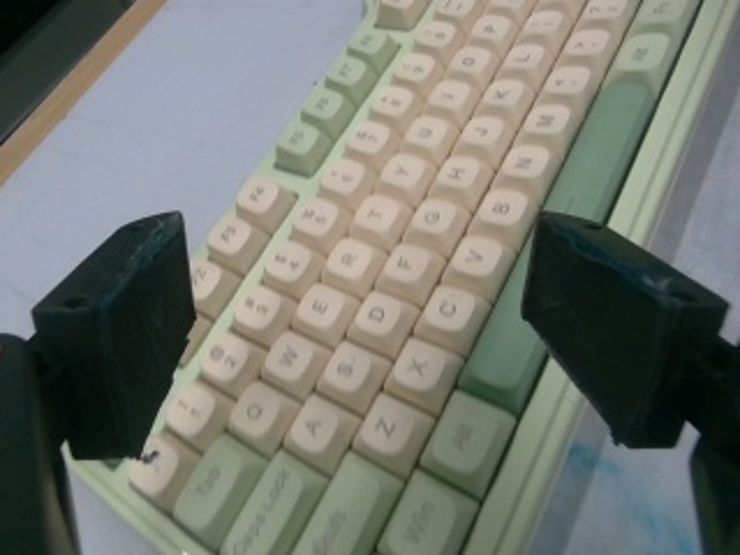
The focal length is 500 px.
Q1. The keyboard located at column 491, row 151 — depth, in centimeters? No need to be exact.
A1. Approximately 17 centimeters.

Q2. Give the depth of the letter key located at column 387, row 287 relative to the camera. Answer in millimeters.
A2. The depth is 157 millimeters.

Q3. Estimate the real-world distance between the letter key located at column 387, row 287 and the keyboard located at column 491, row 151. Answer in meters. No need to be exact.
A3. Looks like 0.06 meters.

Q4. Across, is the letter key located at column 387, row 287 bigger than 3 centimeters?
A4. no

